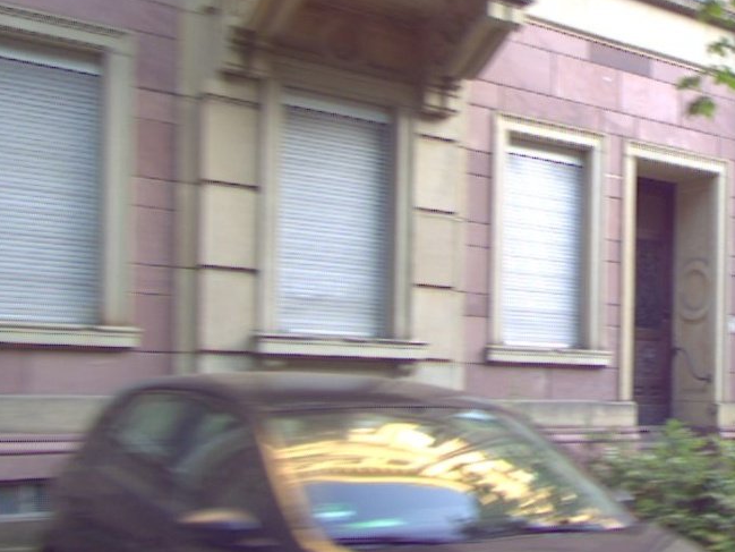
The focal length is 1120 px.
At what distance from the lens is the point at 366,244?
9.41 m

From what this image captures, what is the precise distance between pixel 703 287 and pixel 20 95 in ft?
22.5

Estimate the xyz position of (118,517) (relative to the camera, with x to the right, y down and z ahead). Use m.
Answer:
(-0.94, 0.90, 4.54)

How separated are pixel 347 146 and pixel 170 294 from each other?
1865 millimetres

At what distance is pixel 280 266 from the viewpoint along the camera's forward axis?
8968 mm

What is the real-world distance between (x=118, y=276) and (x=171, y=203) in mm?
638

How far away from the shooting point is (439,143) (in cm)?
967

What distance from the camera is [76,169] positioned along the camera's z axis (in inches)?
336

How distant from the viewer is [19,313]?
823cm

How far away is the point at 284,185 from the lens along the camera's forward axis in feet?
29.9

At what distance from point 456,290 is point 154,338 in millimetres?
2586

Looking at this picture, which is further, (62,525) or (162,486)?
(62,525)

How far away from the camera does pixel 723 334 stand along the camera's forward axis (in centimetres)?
1147

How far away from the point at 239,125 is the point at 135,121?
0.73 meters

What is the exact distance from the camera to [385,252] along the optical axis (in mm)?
9491

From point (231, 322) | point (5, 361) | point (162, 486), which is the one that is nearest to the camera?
point (162, 486)

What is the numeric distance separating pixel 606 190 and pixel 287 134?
10.9ft

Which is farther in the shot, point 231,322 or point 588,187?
point 588,187

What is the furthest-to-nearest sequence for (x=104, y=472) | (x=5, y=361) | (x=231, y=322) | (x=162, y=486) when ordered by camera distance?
1. (x=231, y=322)
2. (x=5, y=361)
3. (x=104, y=472)
4. (x=162, y=486)

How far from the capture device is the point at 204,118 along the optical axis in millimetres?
8691

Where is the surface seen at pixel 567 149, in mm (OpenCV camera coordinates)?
(1930, -1173, 10754)

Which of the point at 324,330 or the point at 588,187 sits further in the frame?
the point at 588,187

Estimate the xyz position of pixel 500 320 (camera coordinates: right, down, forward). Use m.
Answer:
(1.19, 0.38, 10.06)
